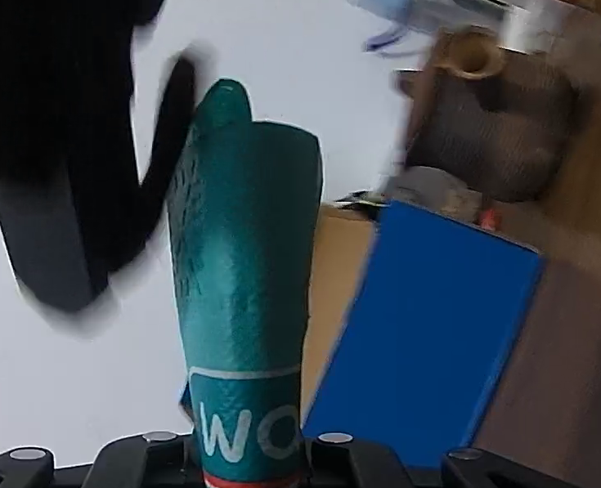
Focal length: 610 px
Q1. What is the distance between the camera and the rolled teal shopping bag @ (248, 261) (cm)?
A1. 9.6

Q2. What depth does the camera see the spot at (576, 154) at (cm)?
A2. 35.9

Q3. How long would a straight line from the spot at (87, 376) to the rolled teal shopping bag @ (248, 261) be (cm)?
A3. 82.3

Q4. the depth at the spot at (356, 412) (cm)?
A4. 39.8

